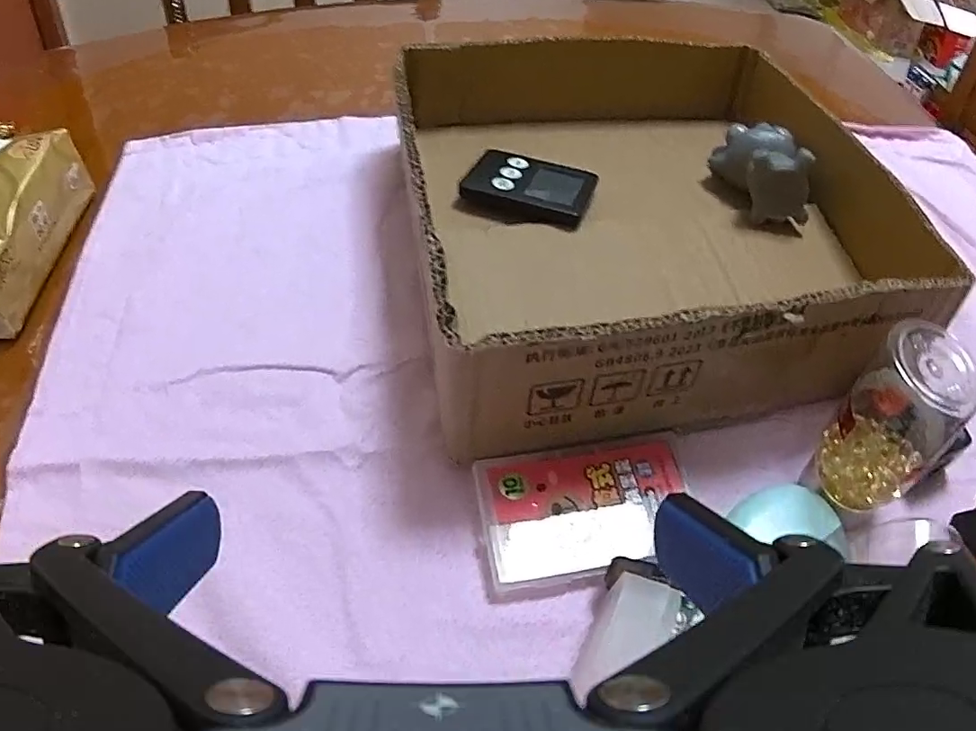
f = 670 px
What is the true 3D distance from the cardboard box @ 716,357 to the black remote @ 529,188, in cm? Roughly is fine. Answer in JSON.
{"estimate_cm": 15}

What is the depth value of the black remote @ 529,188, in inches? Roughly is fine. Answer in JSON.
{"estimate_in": 14}

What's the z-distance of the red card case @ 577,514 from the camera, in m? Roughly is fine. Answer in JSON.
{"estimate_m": 0.24}

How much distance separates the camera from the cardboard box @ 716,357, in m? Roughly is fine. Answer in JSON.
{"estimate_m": 0.24}

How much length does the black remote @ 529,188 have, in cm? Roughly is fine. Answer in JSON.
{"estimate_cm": 7}

